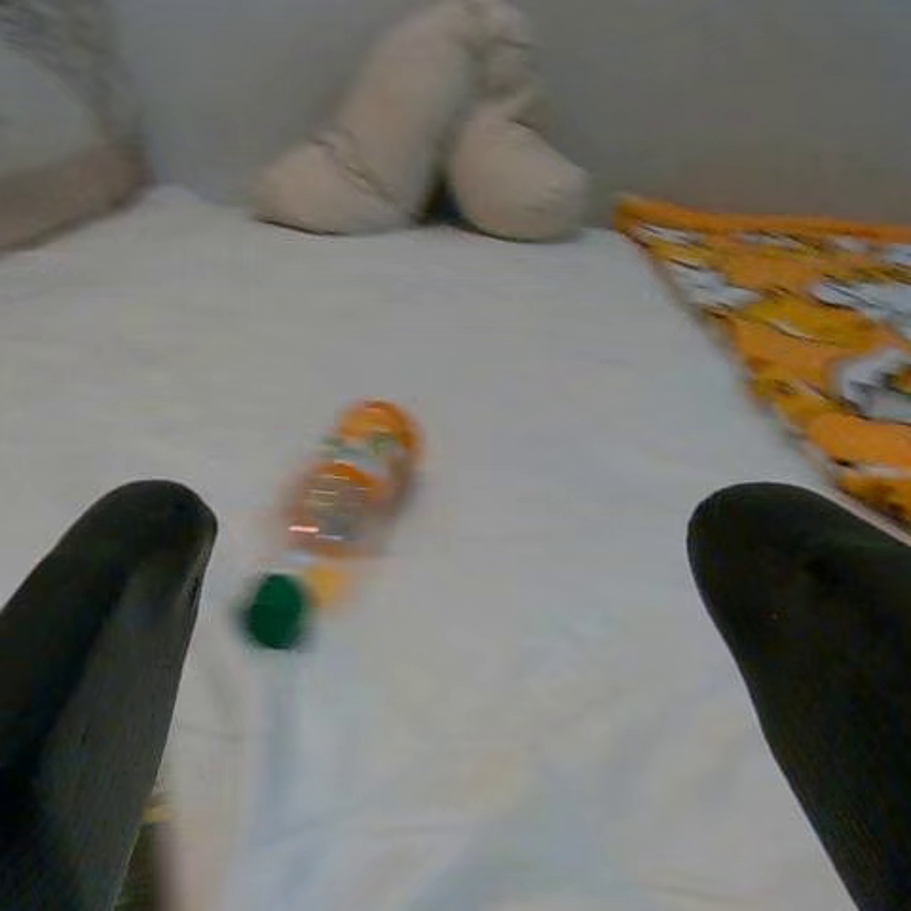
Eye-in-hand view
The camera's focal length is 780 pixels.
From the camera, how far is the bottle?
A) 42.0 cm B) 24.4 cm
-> A)
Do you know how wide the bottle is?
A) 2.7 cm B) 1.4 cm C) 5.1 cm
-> C)
